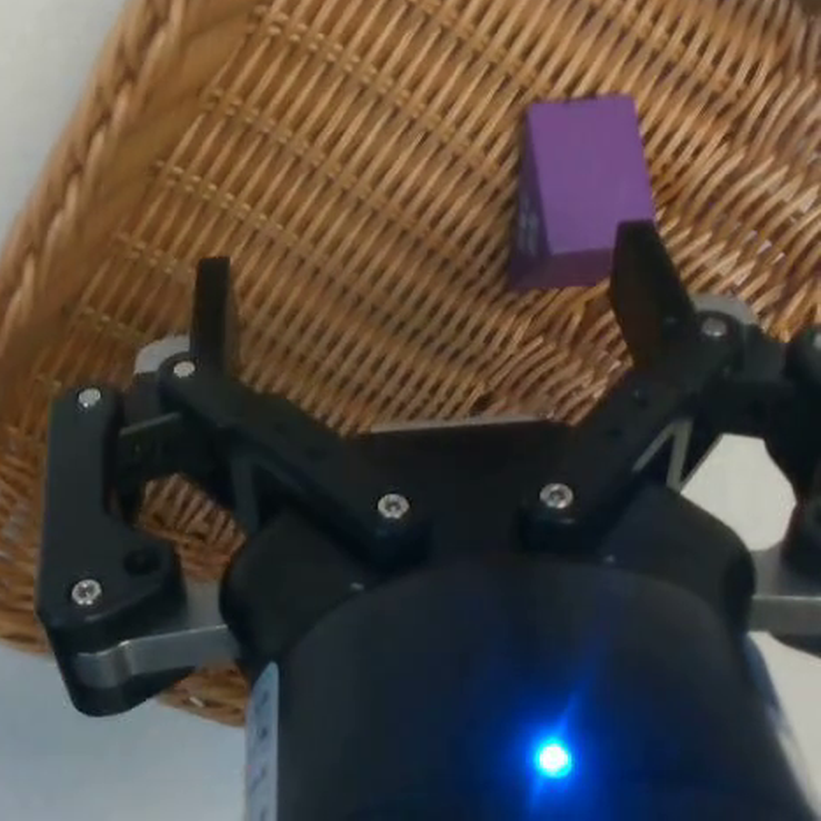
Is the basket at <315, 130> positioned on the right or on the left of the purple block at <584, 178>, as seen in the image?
Left
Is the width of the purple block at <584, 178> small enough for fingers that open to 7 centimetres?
Yes
